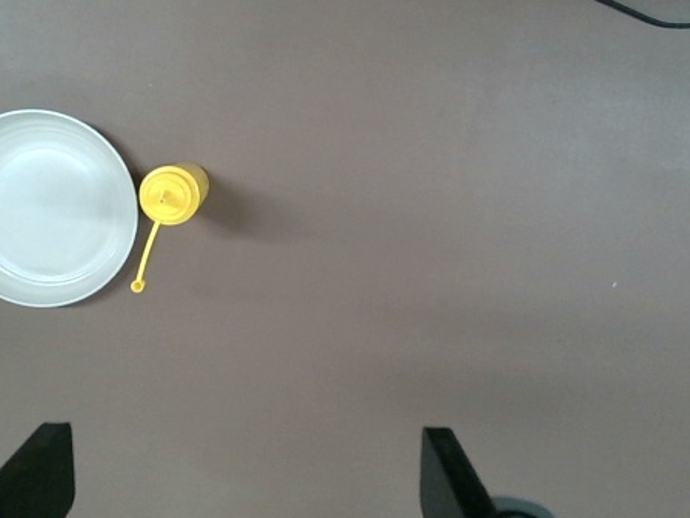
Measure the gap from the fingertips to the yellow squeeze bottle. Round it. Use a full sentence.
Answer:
The yellow squeeze bottle is located 0.32 m from the end effector's fingertips.
